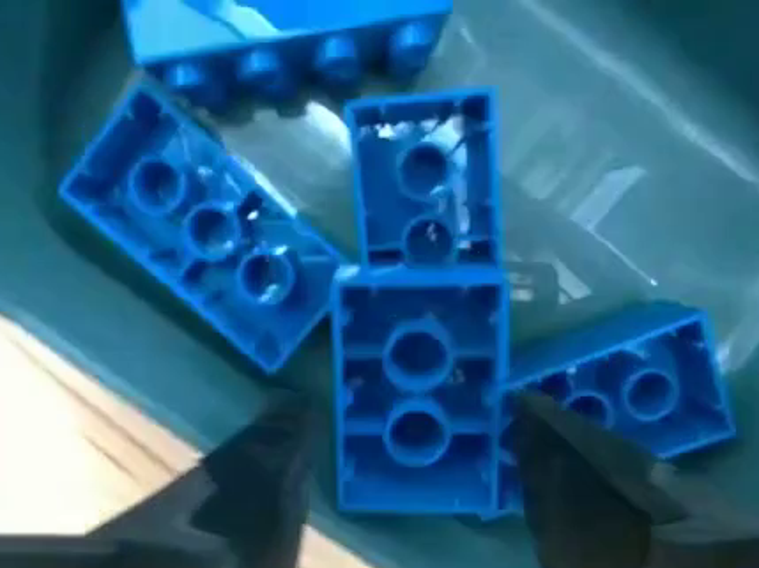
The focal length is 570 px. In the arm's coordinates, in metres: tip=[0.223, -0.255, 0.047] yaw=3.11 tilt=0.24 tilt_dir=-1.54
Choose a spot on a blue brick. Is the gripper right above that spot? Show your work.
Blue brick: pixel (423, 135)
Where the gripper would land: (400, 413)
Gap right in the picture ≈ 0.006 m
Gap up in the picture ≈ 0.058 m
Picture right, in the arm's axes = (cos(yaw), sin(yaw)) = (cos(3.11), sin(3.11)) = (-1.000, 0.032)
Picture up, in the arm's axes = (-sin(yaw), cos(yaw)) = (-0.032, -1.000)
Move = gap right × picture right + gap up × picture up = 0.006 × (-1.000, 0.032) + 0.058 × (-0.032, -1.000) = (-0.008, -0.058) m
Goal = tip + move = (0.223, -0.255) + (-0.008, -0.058) = (0.215, -0.313) m
Length of the move = √((-0.008)² + (-0.058)²) = 0.059 m
Lined up (within 0.02 m)? 0.059 ≥ 0.02, so no
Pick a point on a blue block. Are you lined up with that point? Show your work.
Blue block: pixel (156, 184)
Where the gripper would land: (400, 413)
Gap right in the picture ≈ -0.058 m
Gap up in the picture ≈ 0.047 m
Picture right, in the arm's axes = (cos(yaw), sin(yaw)) = (cos(3.11), sin(3.11)) = (-1.000, 0.032)
Picture up, in the arm's axes = (-sin(yaw), cos(yaw)) = (-0.032, -1.000)
Move = gap right × picture right + gap up × picture up = -0.058 × (-1.000, 0.032) + 0.047 × (-0.032, -1.000) = (0.056, -0.049) m
Goal = tip + move = (0.223, -0.255) + (0.056, -0.049) = (0.279, -0.304) m
Length of the move = √(0.056² + (-0.049)²) = 0.074 m
Lined up (within 0.02 m)? 0.074 ≥ 0.02, so no
